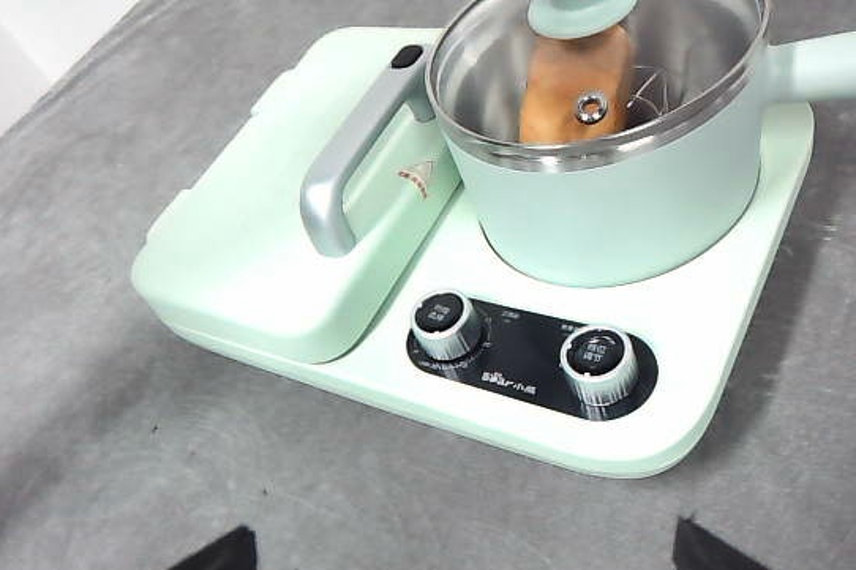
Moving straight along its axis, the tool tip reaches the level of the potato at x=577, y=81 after 251 millimeters.
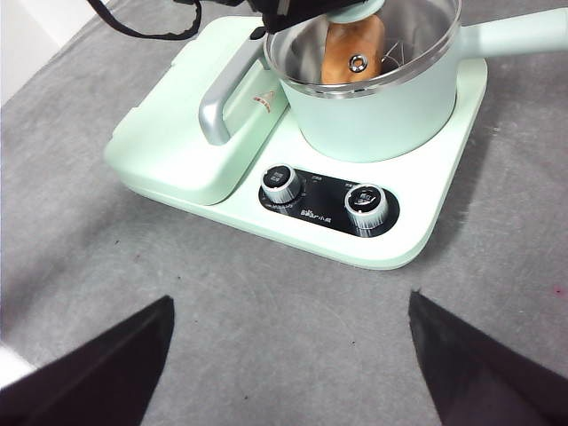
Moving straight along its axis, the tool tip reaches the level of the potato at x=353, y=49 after 247 millimeters.
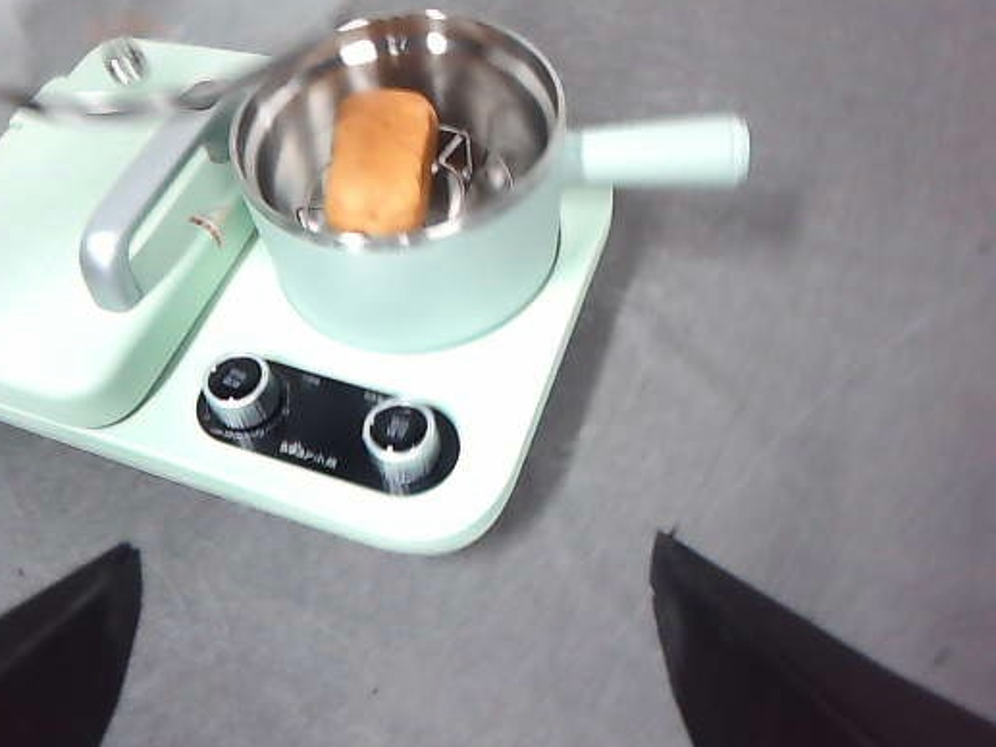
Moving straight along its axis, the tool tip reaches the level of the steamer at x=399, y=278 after 265 millimeters.
